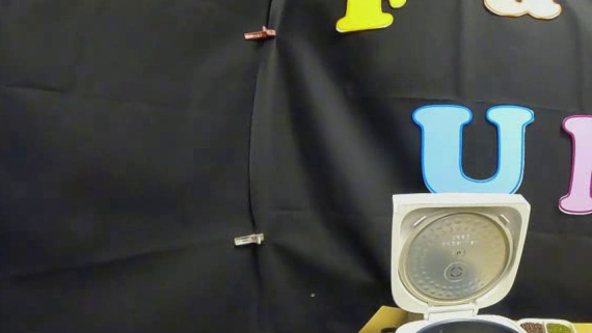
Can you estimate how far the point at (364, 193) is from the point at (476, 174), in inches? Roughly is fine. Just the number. 13
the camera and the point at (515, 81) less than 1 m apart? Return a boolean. true
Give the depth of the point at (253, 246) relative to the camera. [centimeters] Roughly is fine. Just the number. 102
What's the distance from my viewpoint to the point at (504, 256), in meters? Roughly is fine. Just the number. 0.47
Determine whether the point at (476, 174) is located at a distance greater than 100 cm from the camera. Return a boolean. false
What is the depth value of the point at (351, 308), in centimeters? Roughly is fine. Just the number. 97
